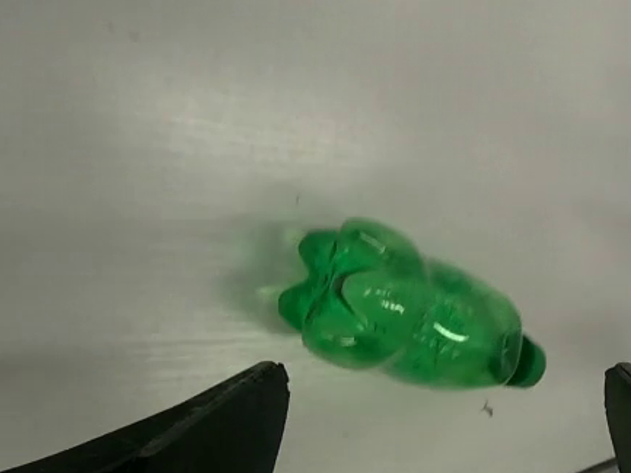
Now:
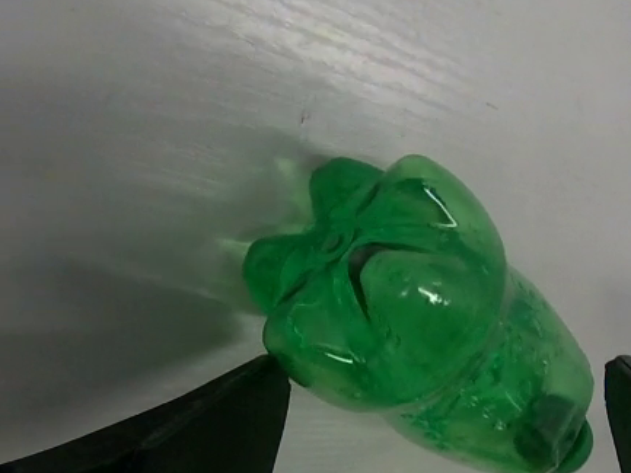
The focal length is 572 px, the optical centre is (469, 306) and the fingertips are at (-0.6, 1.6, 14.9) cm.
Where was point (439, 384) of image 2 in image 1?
[407, 334]
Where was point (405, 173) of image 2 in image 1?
[349, 229]
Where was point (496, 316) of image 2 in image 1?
[431, 294]
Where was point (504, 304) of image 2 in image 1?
[429, 282]
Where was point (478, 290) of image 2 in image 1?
[415, 282]
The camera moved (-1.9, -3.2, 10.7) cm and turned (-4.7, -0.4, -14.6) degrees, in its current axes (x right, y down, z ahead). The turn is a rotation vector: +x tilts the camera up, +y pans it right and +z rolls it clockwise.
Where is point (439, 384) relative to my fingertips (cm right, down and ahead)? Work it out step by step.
Match in image 1: (407, 334)
Lens distortion: small
Corrected for the turn = (407, 334) rotated by (4.7, 0.4, 14.6) degrees = (412, 272)
Disparity in y = 272 - 384 = -112 px
Pixels from centre = 272 - 306 = -34 px
Depth = (focal length * move down - pixels from centre * move ahead) / disparity = (572 * (-3.2) - (-34) * 10.7) / (-112) = (-1830.4 - (-363.8)) / (-112) = -1466.6 / (-112) = 13.1 cm
Right of the camera = (x - centre x) * depth / focal length = (439 - 469) * 13.1 / 572 = -0.7 cm
Down from the camera = (y - centre y) * depth / focal length = (384 - 306) * 13.1 / 572 = 1.8 cm
From the fingertips = (right, down, depth) - fingertips = (-0.7, 1.8, 13.1) - (-0.6, 1.6, 14.9) = (-0.1, 0.2, -1.8) cm
If I closed now, would that point be between the fingertips? maybe
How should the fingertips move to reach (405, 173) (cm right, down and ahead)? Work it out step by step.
Match in image 1: (349, 229)
Lens distortion: too large to triangulate
Depth: about 13.2 cm
Right of the camera = (x - centre x) * depth / focal length = (405 - 469) * 13.2 / 572 = -1.5 cm
Down from the camera = (y - centre y) * depth / focal length = (173 - 306) * 13.2 / 572 = -3.1 cm
From the fingertips = (right, down, depth) - fingertips = (-1.5, -3.1, 13.2) - (-0.6, 1.6, 14.9) = (-0.9, -4.7, -1.7) cm
If I closed now, would that point be between the fingertips? no
